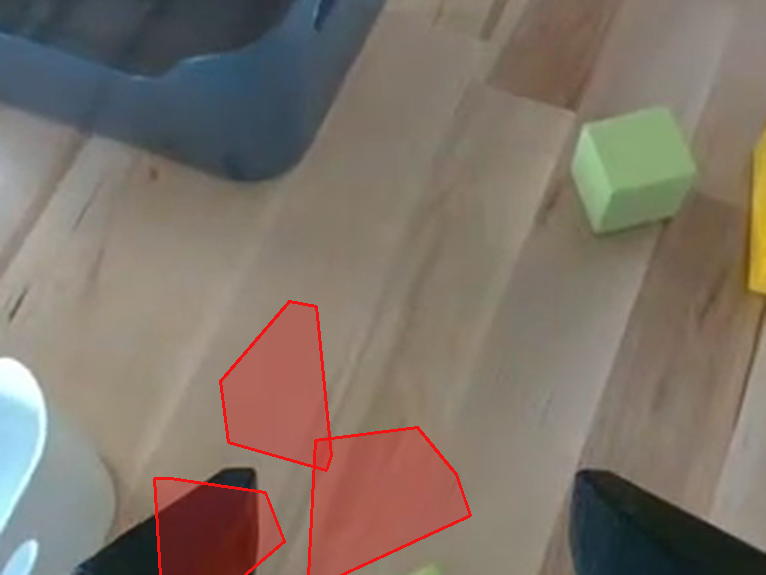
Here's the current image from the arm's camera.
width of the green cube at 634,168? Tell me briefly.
4.2 cm

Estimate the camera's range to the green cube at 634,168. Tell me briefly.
28.7 cm from the camera.

